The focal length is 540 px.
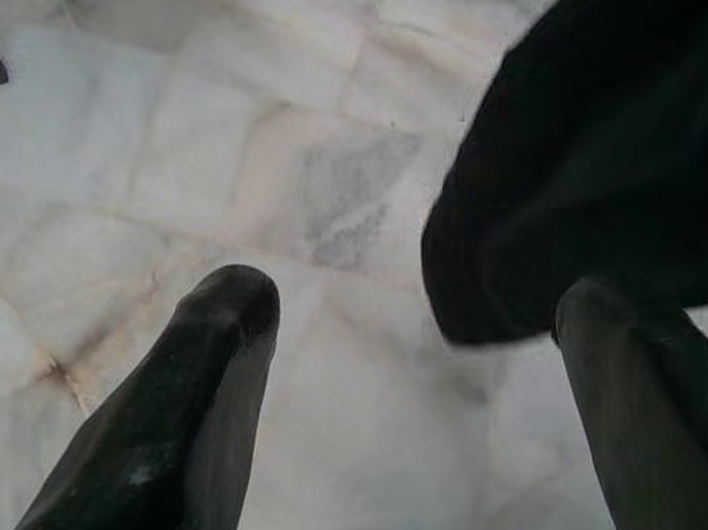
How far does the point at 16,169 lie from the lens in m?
0.764

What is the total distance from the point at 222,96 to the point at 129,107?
13.5 centimetres

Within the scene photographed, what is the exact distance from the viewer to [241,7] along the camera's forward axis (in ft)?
2.856

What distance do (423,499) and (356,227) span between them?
0.348 meters

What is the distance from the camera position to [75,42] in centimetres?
84.4

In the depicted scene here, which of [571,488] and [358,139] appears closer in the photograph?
[571,488]

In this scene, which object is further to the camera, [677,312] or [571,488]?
[571,488]

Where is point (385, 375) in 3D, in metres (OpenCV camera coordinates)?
(0.038, 0.137, 0.667)

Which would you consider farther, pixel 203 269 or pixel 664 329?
pixel 203 269

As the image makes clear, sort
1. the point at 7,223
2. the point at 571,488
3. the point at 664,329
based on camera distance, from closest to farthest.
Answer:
the point at 664,329 < the point at 571,488 < the point at 7,223

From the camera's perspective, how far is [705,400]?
0.200 ft

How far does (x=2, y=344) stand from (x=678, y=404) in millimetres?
773

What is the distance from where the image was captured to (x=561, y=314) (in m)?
0.101

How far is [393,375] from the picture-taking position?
0.667 meters

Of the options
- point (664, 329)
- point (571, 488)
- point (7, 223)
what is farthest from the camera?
point (7, 223)

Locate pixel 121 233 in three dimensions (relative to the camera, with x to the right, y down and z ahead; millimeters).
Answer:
(-305, -41, 723)

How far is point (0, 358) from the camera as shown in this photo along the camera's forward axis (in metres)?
0.668

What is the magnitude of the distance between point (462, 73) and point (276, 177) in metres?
0.331

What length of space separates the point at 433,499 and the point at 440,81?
0.588 metres

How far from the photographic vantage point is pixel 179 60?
2.743ft

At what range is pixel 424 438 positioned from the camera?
64.2cm

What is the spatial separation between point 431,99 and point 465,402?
44.4cm

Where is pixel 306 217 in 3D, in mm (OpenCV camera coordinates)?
(-63, -64, 735)
